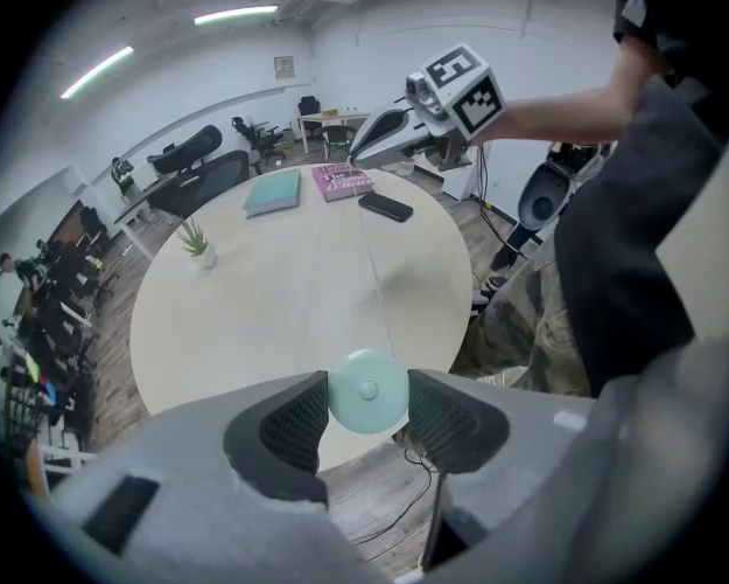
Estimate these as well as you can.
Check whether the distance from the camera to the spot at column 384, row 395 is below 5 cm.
No.
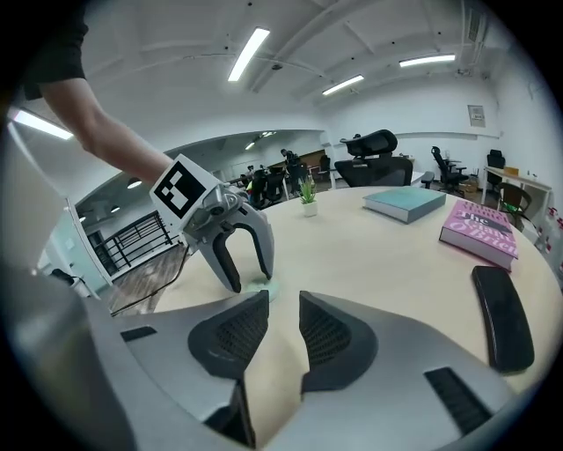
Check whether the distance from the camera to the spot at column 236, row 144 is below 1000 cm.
Yes.
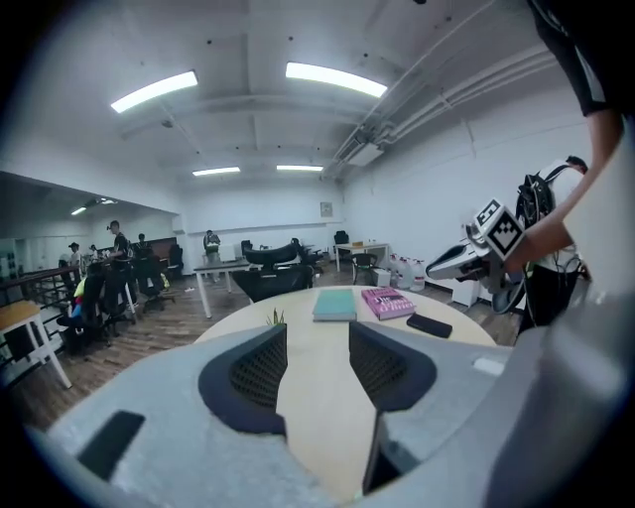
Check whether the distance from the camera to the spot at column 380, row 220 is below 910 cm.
Yes.
